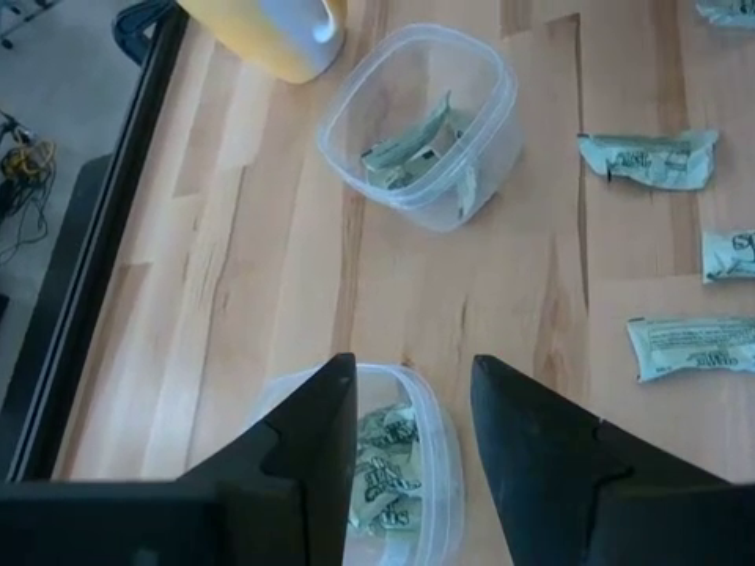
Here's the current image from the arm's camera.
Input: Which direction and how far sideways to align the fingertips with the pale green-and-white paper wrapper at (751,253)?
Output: 128 millimetres right
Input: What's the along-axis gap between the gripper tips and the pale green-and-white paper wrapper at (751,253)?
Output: 80 millimetres
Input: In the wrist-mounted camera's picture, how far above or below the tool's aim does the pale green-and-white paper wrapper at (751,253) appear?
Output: 4 millimetres up
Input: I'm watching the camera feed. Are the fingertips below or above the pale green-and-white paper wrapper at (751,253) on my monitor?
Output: below
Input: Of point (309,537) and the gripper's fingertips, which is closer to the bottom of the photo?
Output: point (309,537)
